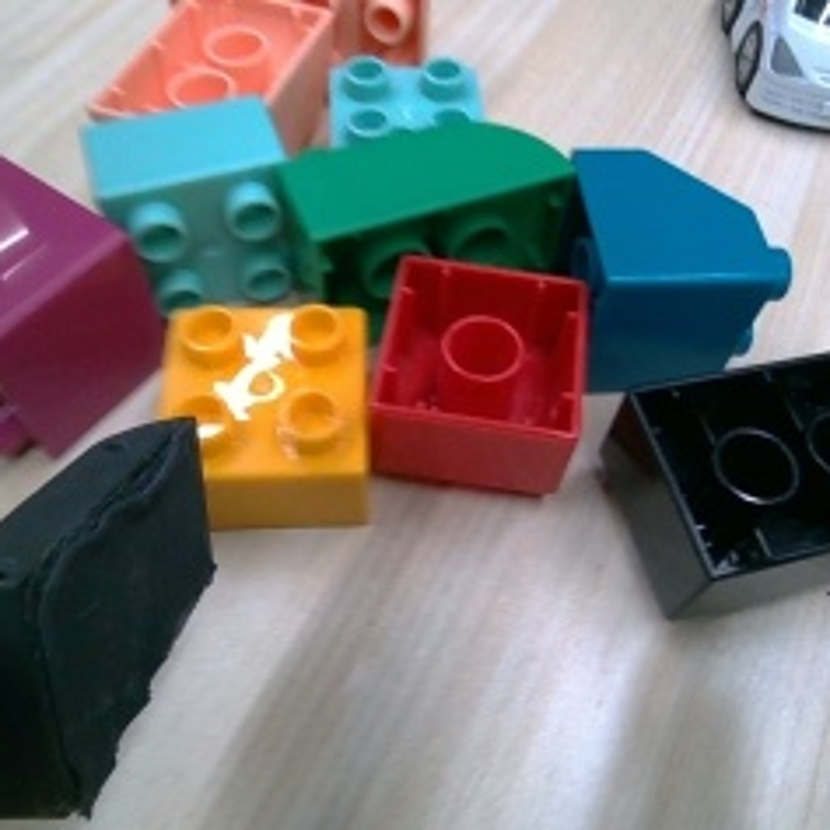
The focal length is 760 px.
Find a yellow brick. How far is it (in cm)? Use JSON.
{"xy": [271, 411], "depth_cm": 11.9}
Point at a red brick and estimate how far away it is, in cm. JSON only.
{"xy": [485, 397], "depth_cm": 12.2}
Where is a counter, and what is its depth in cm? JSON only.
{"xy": [446, 698], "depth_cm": 11.5}
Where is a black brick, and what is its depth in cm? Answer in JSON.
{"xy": [747, 464], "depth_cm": 12.2}
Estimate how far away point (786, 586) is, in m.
0.120
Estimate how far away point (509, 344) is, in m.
0.126
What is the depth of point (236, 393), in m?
0.120
